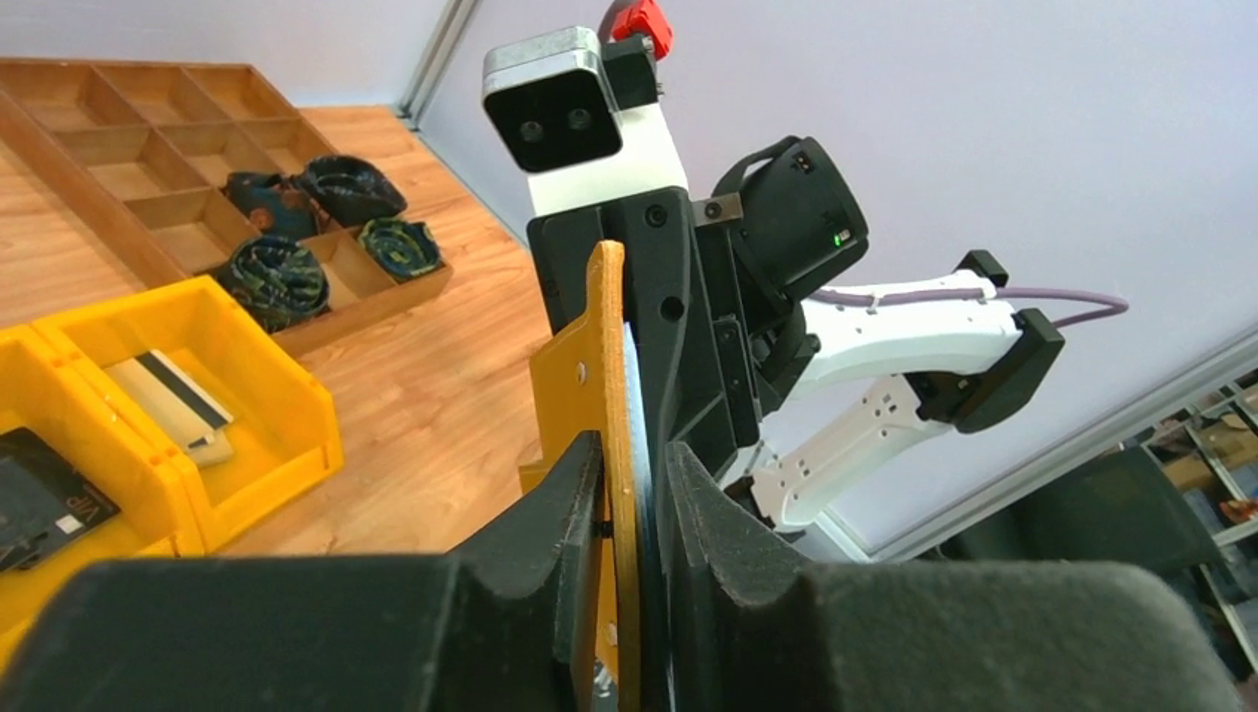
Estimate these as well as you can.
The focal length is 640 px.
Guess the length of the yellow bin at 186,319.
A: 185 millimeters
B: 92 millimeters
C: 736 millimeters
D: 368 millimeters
A: 185 millimeters
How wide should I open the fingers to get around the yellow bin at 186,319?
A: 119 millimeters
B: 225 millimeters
A: 119 millimeters
